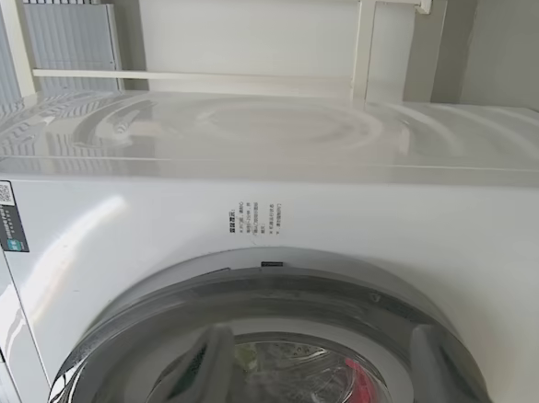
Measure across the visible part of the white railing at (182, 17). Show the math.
Physical size ≈ 77.9 cm
Opposite edges: (3, 17), (373, 17)
Apparent size = 373 - 3 = 370 px
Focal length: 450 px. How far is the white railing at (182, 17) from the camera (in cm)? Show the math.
Distance = focal length * physical size / apparent size = 450 * 77.9 / 370 = 94.7 cm
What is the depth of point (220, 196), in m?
0.381
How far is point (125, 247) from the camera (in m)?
0.397
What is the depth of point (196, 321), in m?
0.390
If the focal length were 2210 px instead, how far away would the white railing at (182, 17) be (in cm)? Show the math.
Distance = focal length * physical size / apparent size = 2210 * 77.9 / 370 = 465.3 cm
